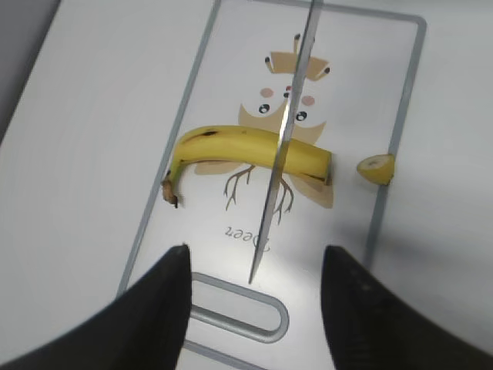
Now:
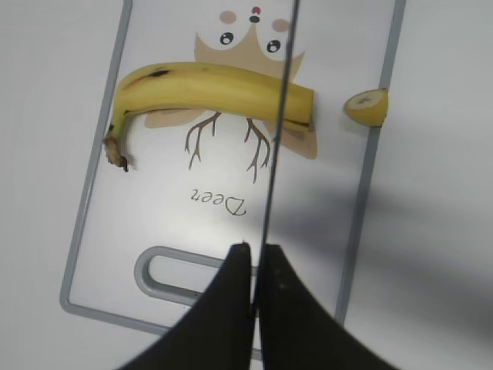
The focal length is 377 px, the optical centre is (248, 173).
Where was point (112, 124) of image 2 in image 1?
[170, 170]
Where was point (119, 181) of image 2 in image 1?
[170, 215]
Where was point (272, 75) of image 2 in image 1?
[298, 138]
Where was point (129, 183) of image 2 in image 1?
[177, 217]
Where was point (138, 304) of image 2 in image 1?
hidden
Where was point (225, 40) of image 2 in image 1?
[263, 110]
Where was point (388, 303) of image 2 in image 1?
hidden
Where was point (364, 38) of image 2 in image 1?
[376, 112]
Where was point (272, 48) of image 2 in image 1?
[300, 117]
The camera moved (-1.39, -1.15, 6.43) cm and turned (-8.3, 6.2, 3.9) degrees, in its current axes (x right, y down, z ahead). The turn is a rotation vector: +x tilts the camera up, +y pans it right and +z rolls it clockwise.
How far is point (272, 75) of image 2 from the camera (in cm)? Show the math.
Same point in image 1: (298, 138)
Lens distortion: small
Without the rotation = (298, 138) rotated by (8.3, -6.2, -3.9) degrees = (253, 80)
Disparity in x = 253 - 272 = -19 px
Pixels from centre = 253 - 248 = 5 px
Depth = (focal length * move right - pixels from centre * move ahead) / disparity = (377 * (-1.39) - 5 * 6.43) / (-19) = (-524.03 - 32.15) / (-19) = -556.18 / (-19) = 29.3 cm
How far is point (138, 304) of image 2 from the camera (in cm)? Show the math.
Same point in image 1: hidden, so can't triangulate
Estimated depth ≈ 30.9 cm
